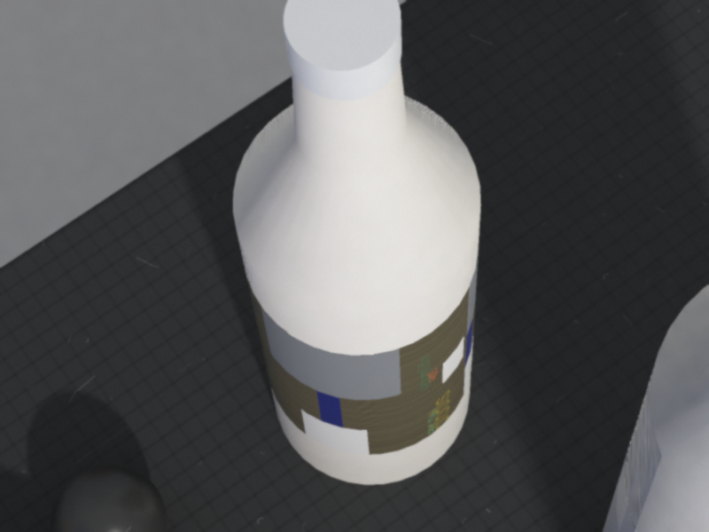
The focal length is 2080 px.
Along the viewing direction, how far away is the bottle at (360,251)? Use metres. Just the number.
0.605

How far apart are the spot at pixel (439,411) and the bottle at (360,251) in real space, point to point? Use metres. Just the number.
0.153

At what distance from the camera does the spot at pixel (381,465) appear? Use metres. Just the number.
0.773

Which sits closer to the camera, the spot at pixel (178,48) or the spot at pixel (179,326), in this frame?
spot at pixel (179,326)

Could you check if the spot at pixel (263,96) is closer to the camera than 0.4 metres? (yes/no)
no

